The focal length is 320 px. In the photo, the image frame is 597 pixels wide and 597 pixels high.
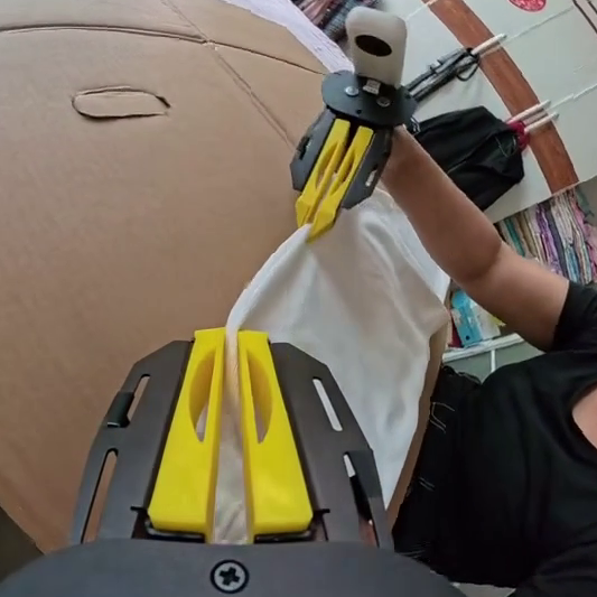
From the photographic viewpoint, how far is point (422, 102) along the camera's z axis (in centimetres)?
256.1

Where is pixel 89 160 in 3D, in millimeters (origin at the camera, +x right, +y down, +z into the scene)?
(-211, -155, 269)

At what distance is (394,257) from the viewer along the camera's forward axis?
0.744 meters

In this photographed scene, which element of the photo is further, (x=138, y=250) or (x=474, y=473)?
(x=474, y=473)

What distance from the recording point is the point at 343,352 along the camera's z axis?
17.66 inches

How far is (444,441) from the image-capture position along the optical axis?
699mm

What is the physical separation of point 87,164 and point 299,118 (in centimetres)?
57.8

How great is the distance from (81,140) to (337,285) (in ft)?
1.307

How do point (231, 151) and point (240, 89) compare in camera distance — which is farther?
point (240, 89)

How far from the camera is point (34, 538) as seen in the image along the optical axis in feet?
0.424

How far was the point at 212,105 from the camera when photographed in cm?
47.0

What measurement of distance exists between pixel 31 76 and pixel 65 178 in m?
0.185

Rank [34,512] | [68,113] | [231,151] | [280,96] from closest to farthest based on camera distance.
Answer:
[34,512] < [68,113] < [231,151] < [280,96]

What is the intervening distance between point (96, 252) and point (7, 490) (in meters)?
0.215

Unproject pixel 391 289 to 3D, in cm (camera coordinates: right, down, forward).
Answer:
(19.6, -2.0, 66.4)

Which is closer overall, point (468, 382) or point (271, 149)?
point (271, 149)

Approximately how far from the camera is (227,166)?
433 millimetres

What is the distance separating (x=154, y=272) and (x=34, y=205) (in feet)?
0.441

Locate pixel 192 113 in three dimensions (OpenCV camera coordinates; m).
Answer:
(-0.147, -0.288, 0.424)

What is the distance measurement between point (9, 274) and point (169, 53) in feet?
1.688

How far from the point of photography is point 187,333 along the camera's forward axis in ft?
0.947

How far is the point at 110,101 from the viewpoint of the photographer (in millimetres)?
317

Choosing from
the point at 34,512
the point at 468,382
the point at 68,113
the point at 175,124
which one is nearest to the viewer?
the point at 34,512
